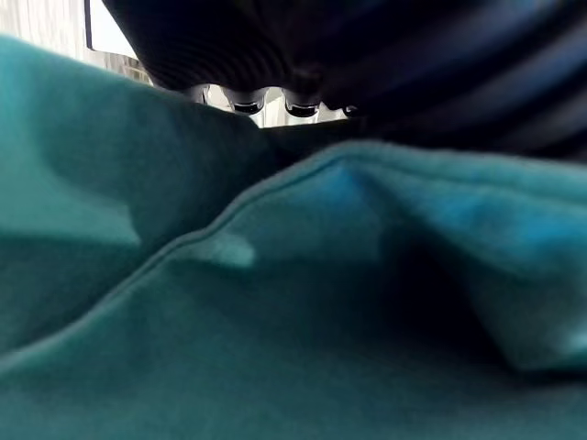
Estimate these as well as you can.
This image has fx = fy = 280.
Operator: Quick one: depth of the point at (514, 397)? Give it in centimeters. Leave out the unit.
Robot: 3.6
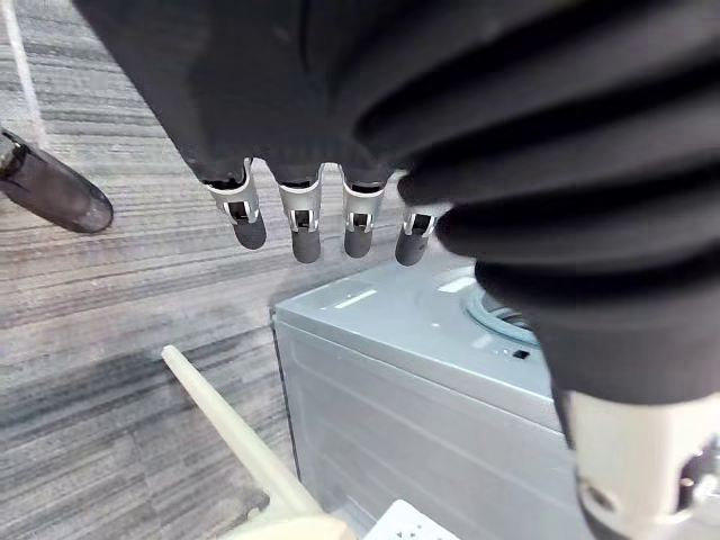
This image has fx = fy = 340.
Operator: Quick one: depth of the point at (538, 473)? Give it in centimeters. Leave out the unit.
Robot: 32.4
